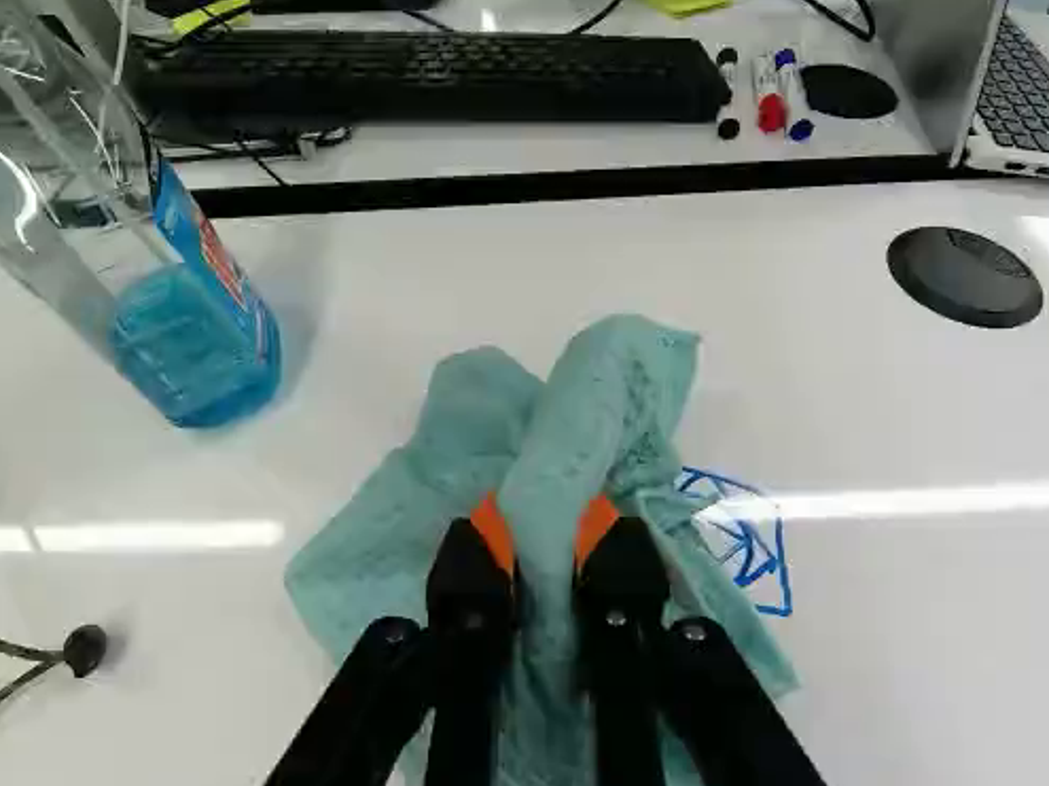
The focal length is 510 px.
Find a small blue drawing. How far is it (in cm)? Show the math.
Location: (736, 541)
Edge pixels: (711, 473), (791, 612)
Size in the image = √((791 - 711)² + (612 - 473)²) = 160 px
Actual size ≈ 6.6 cm
Depth = focal length × actual size / size in the image = 510 × 6.6 / 160 = 21.0 cm
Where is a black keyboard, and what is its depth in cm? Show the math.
Location: (240, 81)
Edge pixels: (138, 89), (714, 68)
Size in the image = √((714 - 138)² + (89 - 68)²) = 576 px
Actual size ≈ 43.3 cm
Depth = focal length × actual size / size in the image = 510 × 43.3 / 576 = 38.3 cm
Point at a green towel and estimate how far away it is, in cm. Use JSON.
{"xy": [590, 431], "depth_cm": 15.6}
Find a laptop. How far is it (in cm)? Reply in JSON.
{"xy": [1018, 92], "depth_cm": 40.0}
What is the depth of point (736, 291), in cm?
30.3
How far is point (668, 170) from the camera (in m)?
0.364
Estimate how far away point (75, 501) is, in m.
0.229
